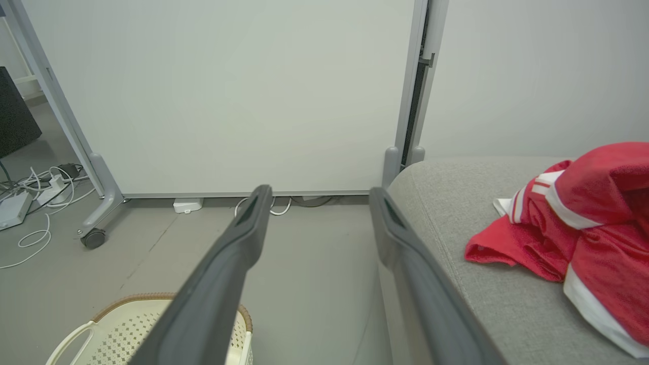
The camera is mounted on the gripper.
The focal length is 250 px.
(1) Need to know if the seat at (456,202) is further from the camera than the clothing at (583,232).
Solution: Yes.
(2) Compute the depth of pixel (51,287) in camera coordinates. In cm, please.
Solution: 64.1 centimetres.
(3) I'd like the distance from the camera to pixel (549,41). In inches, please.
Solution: 22.8 inches.
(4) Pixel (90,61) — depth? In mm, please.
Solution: 626 millimetres.
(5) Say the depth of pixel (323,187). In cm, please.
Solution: 84.4 centimetres.
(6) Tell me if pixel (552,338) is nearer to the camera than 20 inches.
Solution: Yes.
